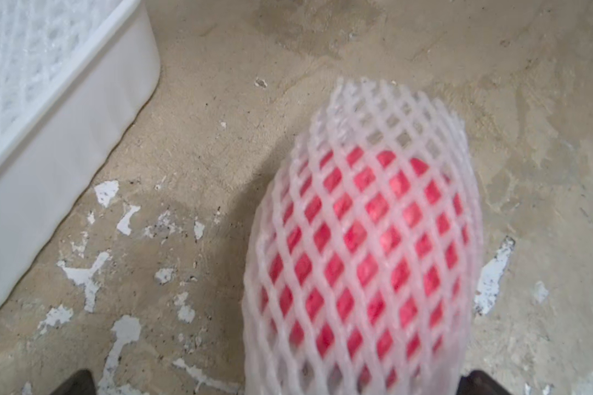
**Question:** Which image half, left or right, should the arm drop a lid in so it is on the other side from the part of the tray seen at <74, 178>?
**Answer:** Right.

**Question:** Panning which way, right or left, would be a mistake if you want the tray seen at <74, 178> centred in the shot?
**Answer:** Right.

